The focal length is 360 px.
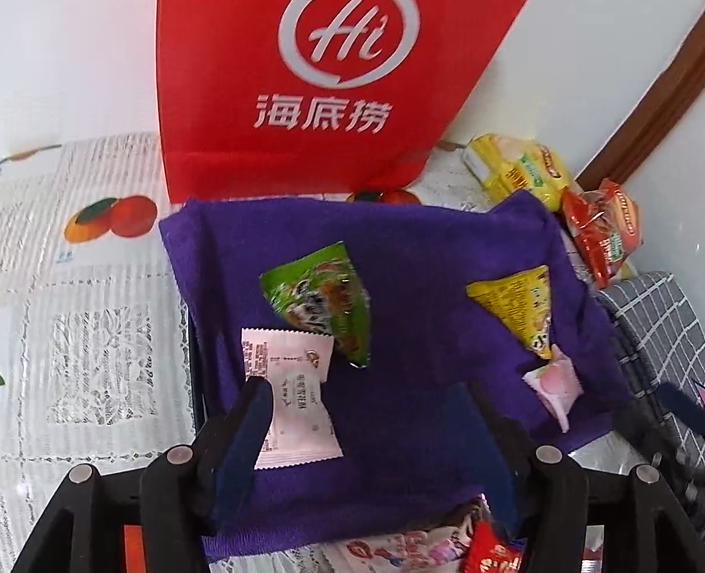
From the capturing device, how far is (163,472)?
0.066 metres

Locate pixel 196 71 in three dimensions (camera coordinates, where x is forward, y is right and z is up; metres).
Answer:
(0.172, -0.093, 0.127)

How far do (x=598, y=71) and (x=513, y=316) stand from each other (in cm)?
41.9

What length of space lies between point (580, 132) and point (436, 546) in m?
0.617

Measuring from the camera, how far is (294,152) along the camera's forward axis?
254 mm

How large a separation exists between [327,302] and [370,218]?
9.0 centimetres

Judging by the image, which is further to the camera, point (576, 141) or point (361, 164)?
point (576, 141)

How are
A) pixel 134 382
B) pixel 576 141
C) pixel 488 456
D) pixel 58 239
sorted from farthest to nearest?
pixel 576 141
pixel 58 239
pixel 134 382
pixel 488 456

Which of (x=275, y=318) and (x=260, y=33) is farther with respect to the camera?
(x=275, y=318)

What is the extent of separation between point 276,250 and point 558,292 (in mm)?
258

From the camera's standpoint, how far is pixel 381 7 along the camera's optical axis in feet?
0.534

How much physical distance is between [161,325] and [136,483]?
0.160m

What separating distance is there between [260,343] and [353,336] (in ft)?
0.176

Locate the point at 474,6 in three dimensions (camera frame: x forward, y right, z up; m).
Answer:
(0.168, 0.075, 0.178)

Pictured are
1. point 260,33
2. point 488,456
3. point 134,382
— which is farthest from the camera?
point 134,382

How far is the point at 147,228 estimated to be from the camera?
24.4cm

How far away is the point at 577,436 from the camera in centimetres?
20.7

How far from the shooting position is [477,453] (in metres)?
0.087

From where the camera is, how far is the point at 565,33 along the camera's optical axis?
0.305 m

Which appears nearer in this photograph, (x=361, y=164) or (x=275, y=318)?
(x=275, y=318)

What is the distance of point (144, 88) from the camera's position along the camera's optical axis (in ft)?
0.853

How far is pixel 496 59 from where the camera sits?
33.6 cm

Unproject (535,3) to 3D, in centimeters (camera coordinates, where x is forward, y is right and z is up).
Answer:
(26.7, 19.8, 31.3)
